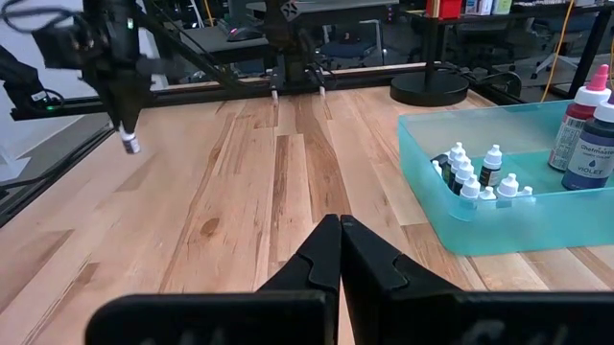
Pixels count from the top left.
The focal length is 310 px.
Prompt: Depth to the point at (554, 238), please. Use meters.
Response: The range from the camera to the point at (554, 238) is 0.263 meters.

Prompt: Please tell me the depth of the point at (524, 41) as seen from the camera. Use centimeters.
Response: The point at (524, 41) has a depth from the camera of 321.2 centimeters.

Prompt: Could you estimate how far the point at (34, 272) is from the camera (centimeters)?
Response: From the viewpoint of this photo, the point at (34, 272) is 29.6 centimeters away.

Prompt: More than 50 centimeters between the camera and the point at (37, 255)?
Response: No.

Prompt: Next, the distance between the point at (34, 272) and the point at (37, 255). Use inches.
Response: Going straight from the point at (34, 272) to the point at (37, 255) covers 1.1 inches.

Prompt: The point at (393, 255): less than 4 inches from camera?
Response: Yes.

